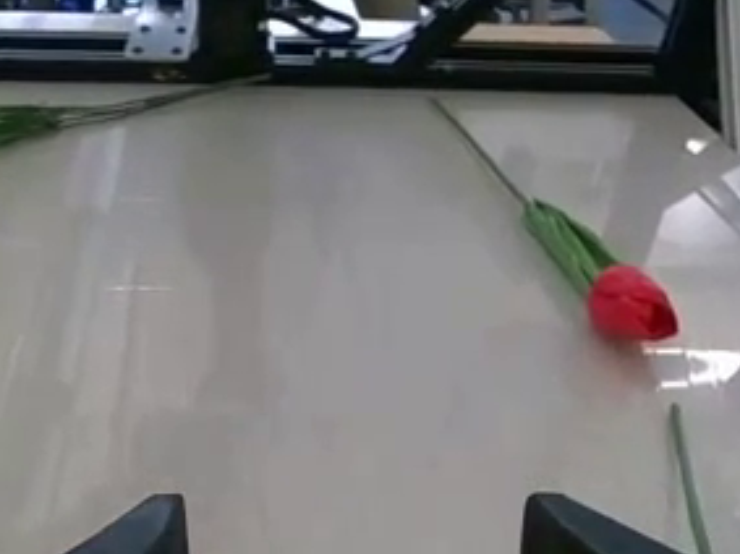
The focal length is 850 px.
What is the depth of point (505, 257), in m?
0.48
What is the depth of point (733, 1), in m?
0.62
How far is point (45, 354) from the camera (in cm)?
39.3
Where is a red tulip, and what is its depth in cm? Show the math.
Position in the image: (631, 314)
Endpoints: (589, 303), (670, 303)
Apparent size = 670 − 589 = 81 px
True size ≈ 3.6 cm
Distance from the camera = focal length × true size ÷ apparent size = 850 × 3.6 ÷ 81 = 37.8 cm
